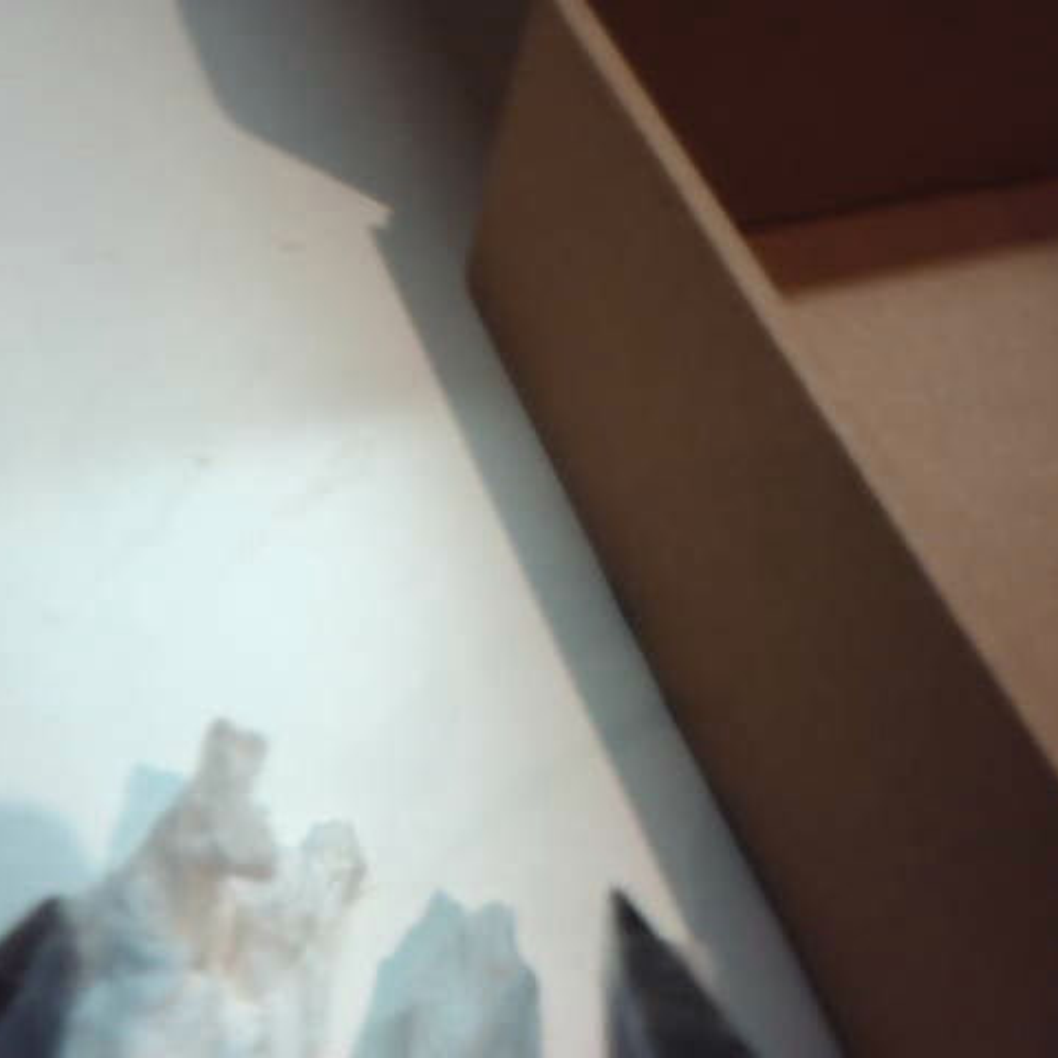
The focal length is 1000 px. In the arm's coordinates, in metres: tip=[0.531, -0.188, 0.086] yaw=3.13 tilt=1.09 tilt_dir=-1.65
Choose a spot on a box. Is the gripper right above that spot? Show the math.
Box: pixel (865, 706)
Spot straight below the gripper: (310, 994)
Error right in the image ≈ 0.059 m
Error up in the image ≈ 0.027 m
Image right, in the arm's axes = (cos(yaw), sin(yaw)) = (cos(3.13), sin(3.13)) = (-1.000, 0.012)
Image up, in the arm's axes = (-sin(yaw), cos(yaw)) = (-0.012, -1.000)
Move = error right × image right + error up × image up = 0.059 × (-1.000, 0.012) + 0.027 × (-0.012, -1.000) = (-0.059, -0.026) m
Goal = tip + move = (0.531, -0.188) + (-0.059, -0.026) = (0.472, -0.214) m
Length of the move = √((-0.059)² + (-0.026)²) = 0.064 m
Lined up (within 0.02 m)? 0.064 ≥ 0.02, so no
